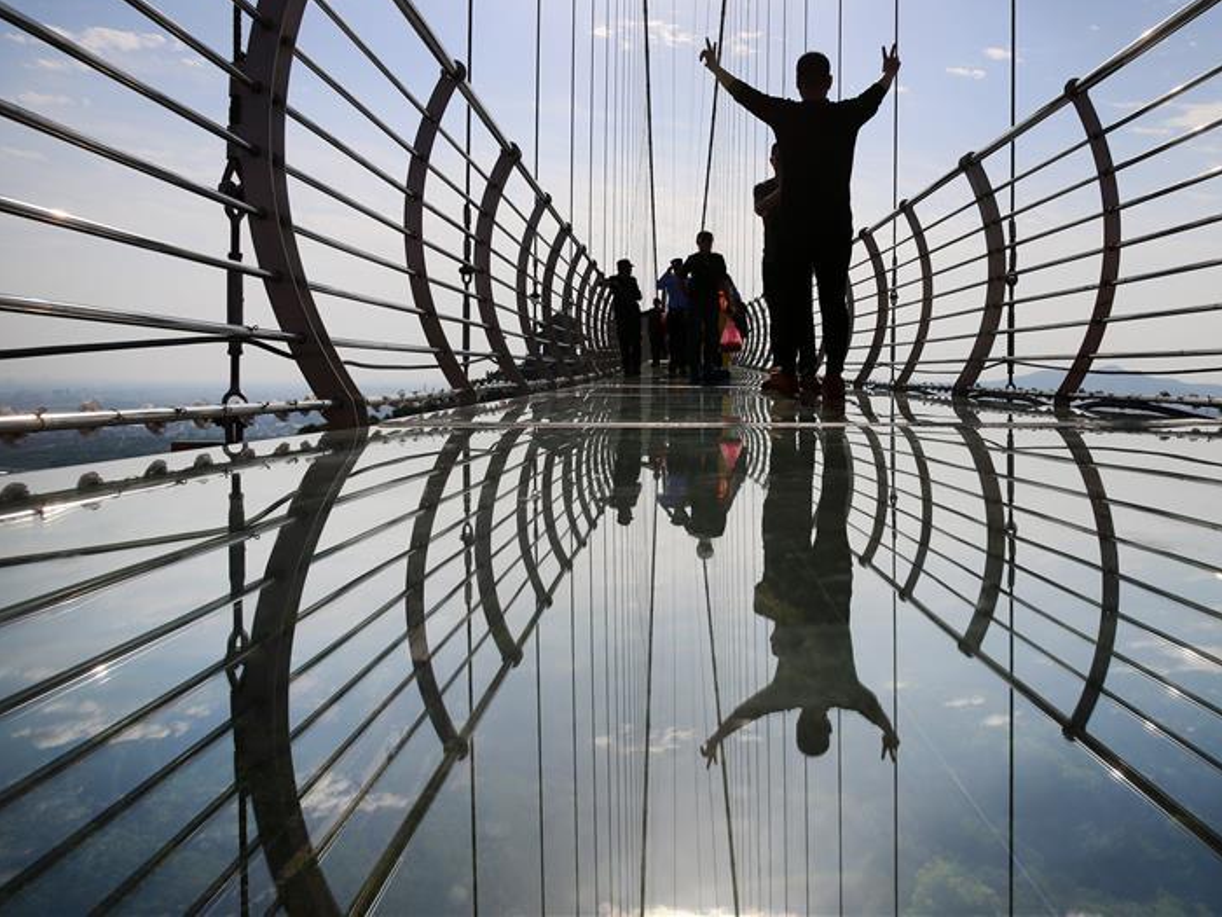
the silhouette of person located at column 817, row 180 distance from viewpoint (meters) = 4.99
